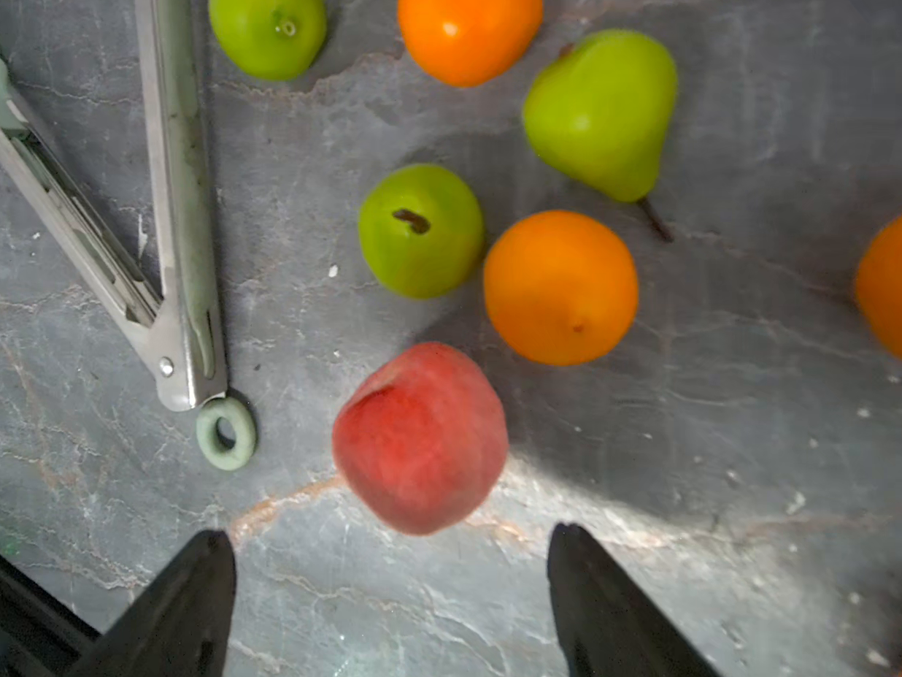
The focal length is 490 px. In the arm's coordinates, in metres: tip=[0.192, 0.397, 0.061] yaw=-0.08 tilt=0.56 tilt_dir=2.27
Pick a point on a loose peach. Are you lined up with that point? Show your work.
Loose peach: at (420, 436)
Where the gripper would land: (420, 515)
Offset right in the image ≈ 0.001 m
Offset up in the image ≈ 0.017 m
Image right, in the arm's axes = (cos(yaw), sin(yaw)) = (cos(-0.08), sin(-0.08)) = (0.997, -0.080)
Image up, in the arm's axes = (-sin(yaw), cos(yaw)) = (0.080, 0.997)
Move = offset right * image right + offset up * image up = 0.001 * (0.997, -0.080) + 0.017 * (0.080, 0.997) = (0.002, 0.017) m
Goal = tip + move = (0.192, 0.397) + (0.002, 0.017) = (0.194, 0.414) m
Distance to move = sqrt(0.002^2 + 0.017^2) = 0.017 m
Lined up (within 0.02 m)? 0.017 < 0.02, so yes
